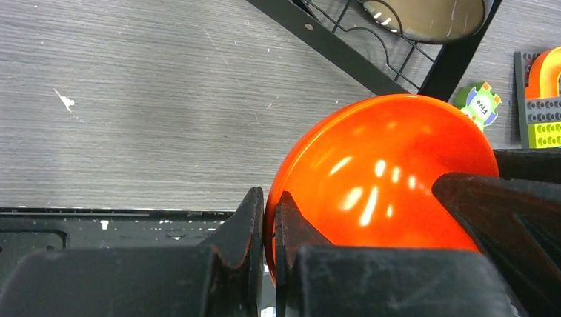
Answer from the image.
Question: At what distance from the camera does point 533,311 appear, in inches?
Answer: Estimated at 4.8 in.

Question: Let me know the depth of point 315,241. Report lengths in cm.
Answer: It's 8.5 cm away.

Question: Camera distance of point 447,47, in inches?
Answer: It's 14.2 in away.

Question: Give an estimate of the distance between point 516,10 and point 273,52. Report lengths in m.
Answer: It's about 0.336 m.

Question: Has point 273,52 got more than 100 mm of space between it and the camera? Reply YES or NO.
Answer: YES.

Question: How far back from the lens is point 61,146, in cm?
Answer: 28.7 cm or so.

